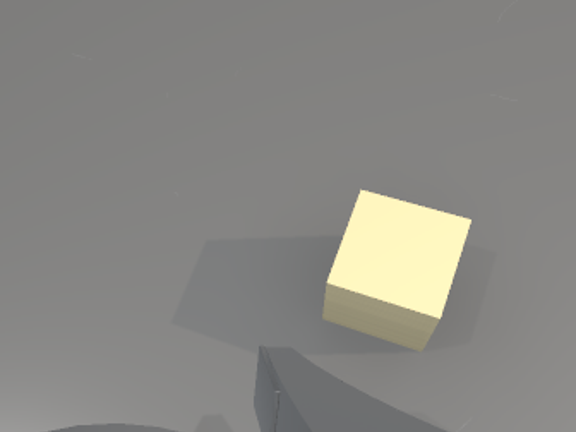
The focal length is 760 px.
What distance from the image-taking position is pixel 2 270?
27.9 centimetres

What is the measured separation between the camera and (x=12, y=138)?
30.7 cm

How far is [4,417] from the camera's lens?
0.254 metres

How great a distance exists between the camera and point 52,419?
25.4 cm

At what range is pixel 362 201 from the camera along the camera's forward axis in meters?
0.253

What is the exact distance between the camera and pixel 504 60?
319mm

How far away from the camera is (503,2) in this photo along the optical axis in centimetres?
33.2

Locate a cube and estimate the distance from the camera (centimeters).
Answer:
[395, 270], 24.3 centimeters

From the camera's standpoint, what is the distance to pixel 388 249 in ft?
0.807
